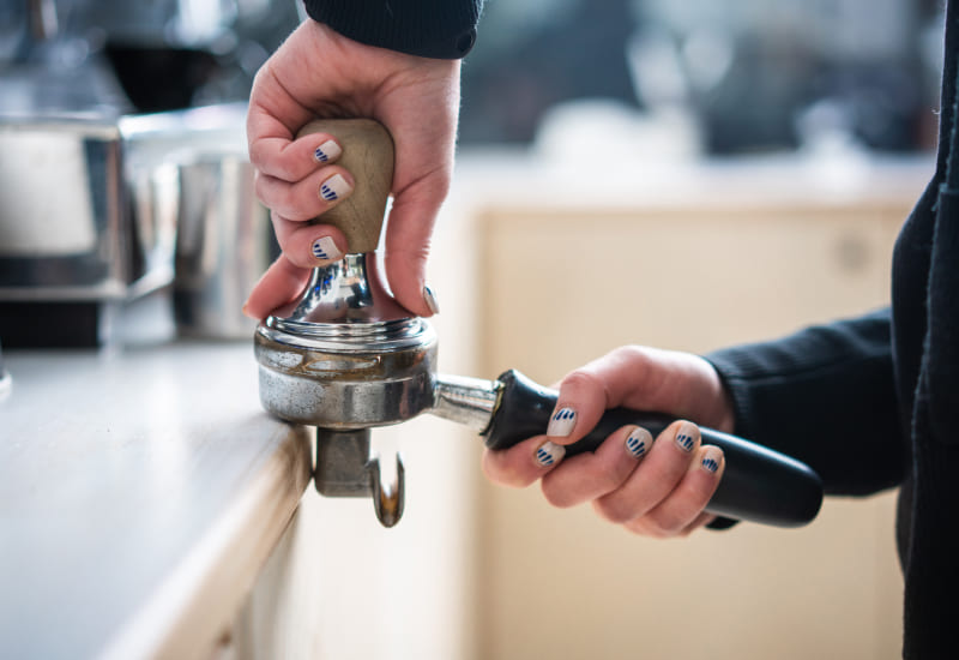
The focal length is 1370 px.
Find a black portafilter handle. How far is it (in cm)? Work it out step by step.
Location: (742, 473)
Edges: (500, 401), (821, 502)
Size in the image = √((821 - 500)² + (502 - 401)²) = 337 px
Real size ≈ 12.8 cm
Distance = focal length × real size / size in the image = 1370 × 12.8 / 337 = 52.0 cm
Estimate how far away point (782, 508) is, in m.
0.52
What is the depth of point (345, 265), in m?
0.47
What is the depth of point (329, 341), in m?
0.45
